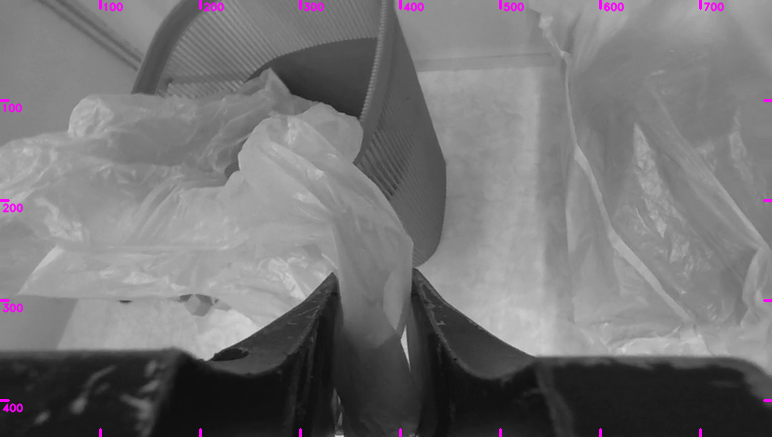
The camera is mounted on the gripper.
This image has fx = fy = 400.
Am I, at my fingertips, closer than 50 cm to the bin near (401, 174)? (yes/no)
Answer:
yes
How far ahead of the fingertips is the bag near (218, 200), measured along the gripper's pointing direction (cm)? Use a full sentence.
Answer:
The approach-axis offset between the TCP and the bag near (218, 200) is 7.3 cm.
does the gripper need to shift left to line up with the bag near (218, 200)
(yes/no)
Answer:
yes
